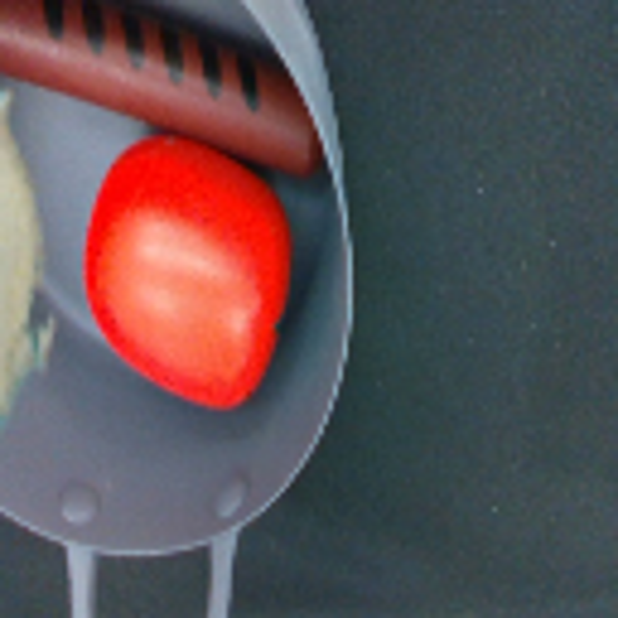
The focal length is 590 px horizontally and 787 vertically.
which one closer to camera, the point at (388,490) or the small grey handled pot at (287,461)? Answer in a sentence.
Of the point at (388,490) and the small grey handled pot at (287,461), nearest the camera position is the small grey handled pot at (287,461).
how far away is the point at (258,485) from the glossy red plastic tomato at (190,267)
Answer in millimeters. Answer in a sentence.
Going straight from the glossy red plastic tomato at (190,267) to the point at (258,485) covers 52 mm.
Find the depth of the glossy red plastic tomato at (190,267). Answer in millimeters. Answer in a sentence.
Along the camera's viewing axis, the glossy red plastic tomato at (190,267) is 161 mm out.
